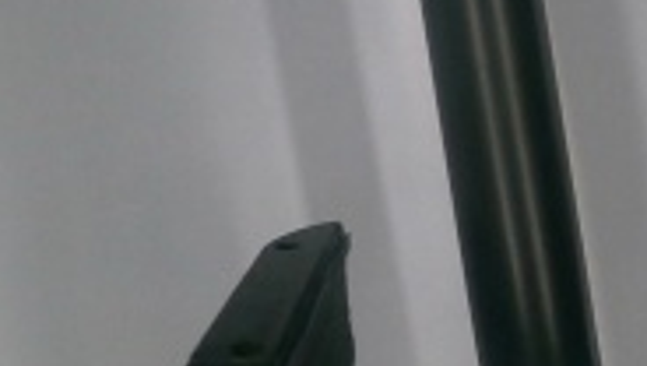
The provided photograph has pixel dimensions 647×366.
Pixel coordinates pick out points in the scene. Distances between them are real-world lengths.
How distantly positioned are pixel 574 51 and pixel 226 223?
9.2cm

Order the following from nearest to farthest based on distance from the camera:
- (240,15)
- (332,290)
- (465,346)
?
(332,290)
(465,346)
(240,15)

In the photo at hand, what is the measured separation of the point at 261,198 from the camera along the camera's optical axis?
0.615 feet

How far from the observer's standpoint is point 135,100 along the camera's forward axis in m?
0.197

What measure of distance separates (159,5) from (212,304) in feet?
0.243

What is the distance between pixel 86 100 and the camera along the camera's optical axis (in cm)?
20.0

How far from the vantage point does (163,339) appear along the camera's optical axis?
0.621 feet

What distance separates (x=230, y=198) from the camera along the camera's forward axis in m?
0.189

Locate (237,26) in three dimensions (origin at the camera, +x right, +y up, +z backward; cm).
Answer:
(-2.0, 3.7, -19.3)

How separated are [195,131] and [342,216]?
41 millimetres

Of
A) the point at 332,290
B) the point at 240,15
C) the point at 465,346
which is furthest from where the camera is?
the point at 240,15

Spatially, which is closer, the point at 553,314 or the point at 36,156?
the point at 553,314

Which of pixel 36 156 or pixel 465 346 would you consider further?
pixel 36 156

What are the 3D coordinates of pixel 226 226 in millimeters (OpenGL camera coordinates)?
(-22, -11, -189)

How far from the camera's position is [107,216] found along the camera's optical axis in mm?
196

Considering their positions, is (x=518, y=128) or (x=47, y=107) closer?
(x=518, y=128)

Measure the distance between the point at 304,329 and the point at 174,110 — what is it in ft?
0.405

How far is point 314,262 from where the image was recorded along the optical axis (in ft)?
0.304

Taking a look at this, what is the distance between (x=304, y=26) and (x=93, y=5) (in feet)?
0.174

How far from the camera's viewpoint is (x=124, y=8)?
20.0cm

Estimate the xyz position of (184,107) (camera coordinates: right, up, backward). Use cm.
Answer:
(-3.2, 1.8, -19.4)

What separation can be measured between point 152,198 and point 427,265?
0.223ft

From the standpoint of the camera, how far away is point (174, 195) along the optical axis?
0.192 metres
